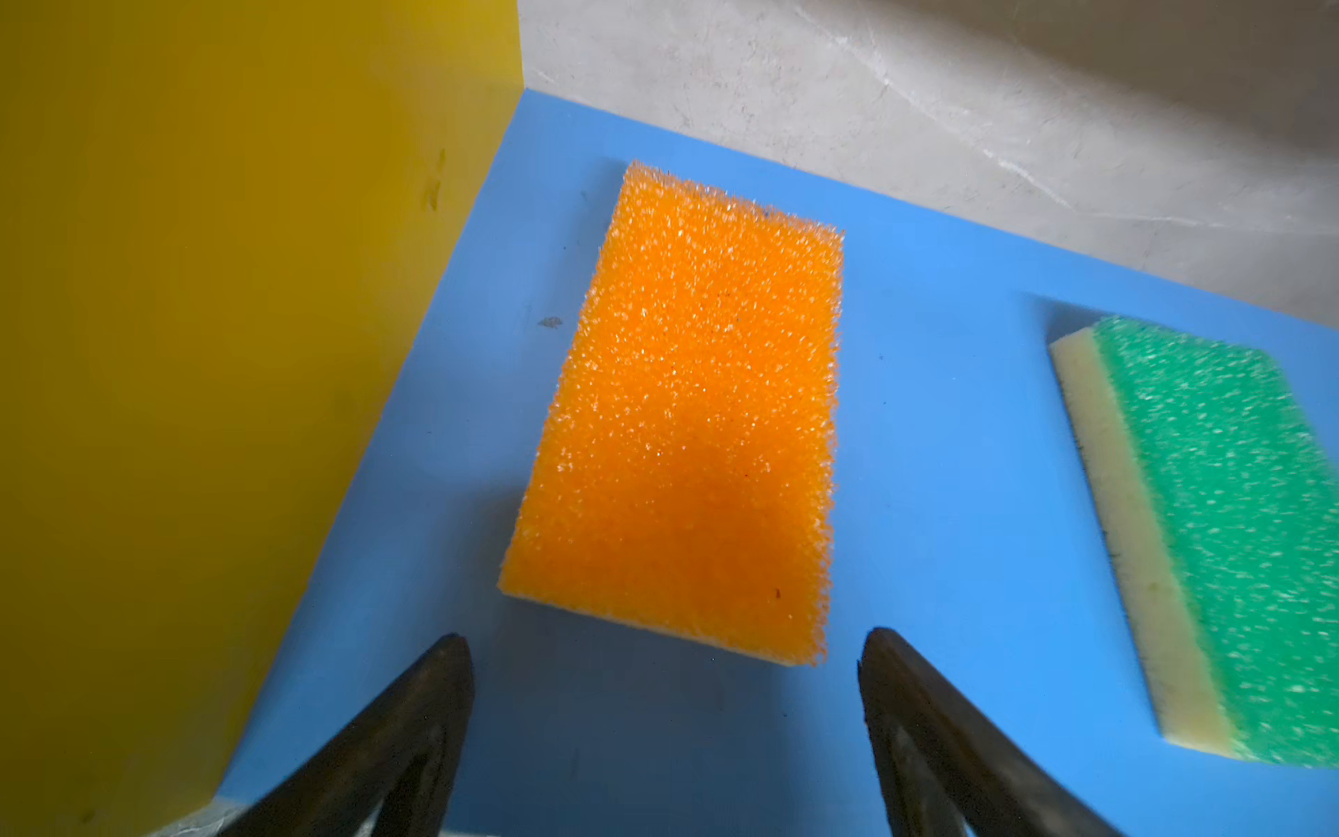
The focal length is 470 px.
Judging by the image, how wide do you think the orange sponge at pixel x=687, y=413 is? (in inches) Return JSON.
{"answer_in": 2.7}
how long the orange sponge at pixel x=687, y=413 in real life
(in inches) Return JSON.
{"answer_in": 4.5}
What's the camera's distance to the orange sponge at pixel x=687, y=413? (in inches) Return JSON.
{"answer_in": 4.4}
